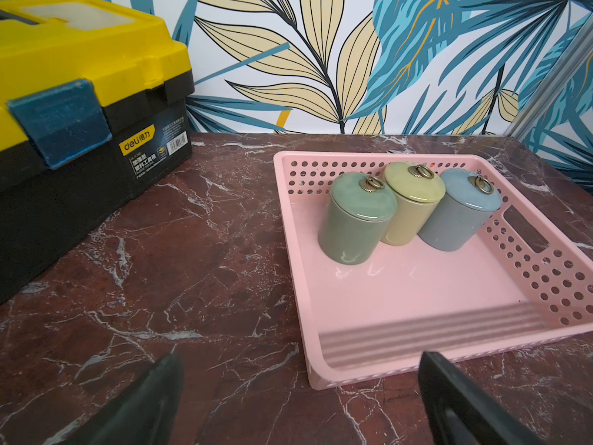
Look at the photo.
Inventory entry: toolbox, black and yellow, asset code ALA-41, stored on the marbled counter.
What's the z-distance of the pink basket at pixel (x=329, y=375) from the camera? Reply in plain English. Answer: The range from the camera to the pink basket at pixel (x=329, y=375) is 0.168 m.
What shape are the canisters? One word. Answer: Cylindrical
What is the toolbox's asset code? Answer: The toolbox's asset code is ALA-41.
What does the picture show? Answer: A pink plastic basket holding three lidded canisters sits on a dark red marbled surface beside a yellow and black toolbox, with a leafy patterned backdrop behind.
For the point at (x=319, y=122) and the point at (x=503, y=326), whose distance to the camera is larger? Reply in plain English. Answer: Of the point at (x=319, y=122) and the point at (x=503, y=326), the camera is farther from the point at (x=319, y=122).
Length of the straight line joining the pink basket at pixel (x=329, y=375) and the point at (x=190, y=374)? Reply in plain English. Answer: The direct distance between the pink basket at pixel (x=329, y=375) and the point at (x=190, y=374) works out to 0.139 m.
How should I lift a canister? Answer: Grip it around the body rather than by the ring on its lid, since the lid may come off.
